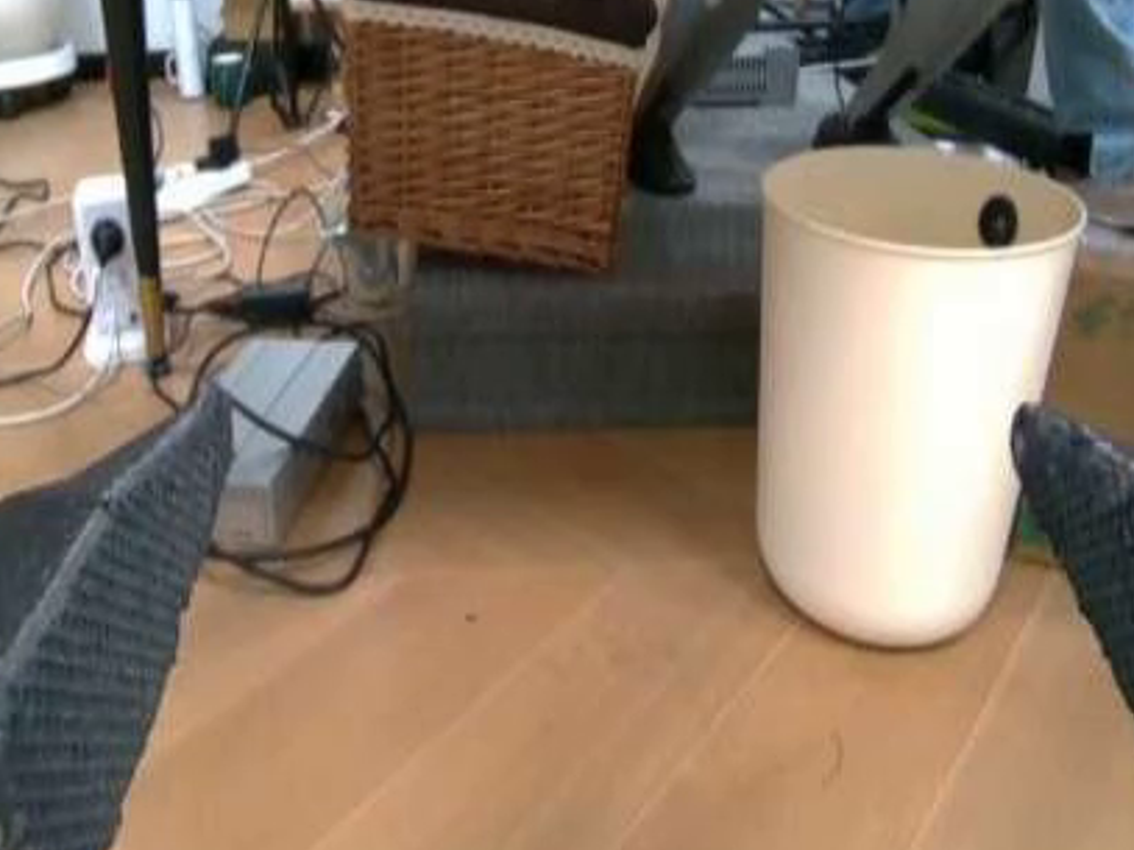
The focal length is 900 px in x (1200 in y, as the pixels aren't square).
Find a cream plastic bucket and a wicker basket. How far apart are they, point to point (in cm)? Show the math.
Cream plastic bucket: pixel (906, 333), depth ≈ 59.8 cm
Wicker basket: pixel (491, 124), depth ≈ 93.8 cm
Difference in the image plane ≈ 34.2 cm
Depth difference = 93.8 − 59.8 = 34.0 cm
Straight-line distance = √(difference in the image plane² + depth difference²) = √(34.2² + 34.0²) = 48.2 cm
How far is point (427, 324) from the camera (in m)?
0.953
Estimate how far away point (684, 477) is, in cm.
90.6
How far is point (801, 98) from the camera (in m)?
1.682
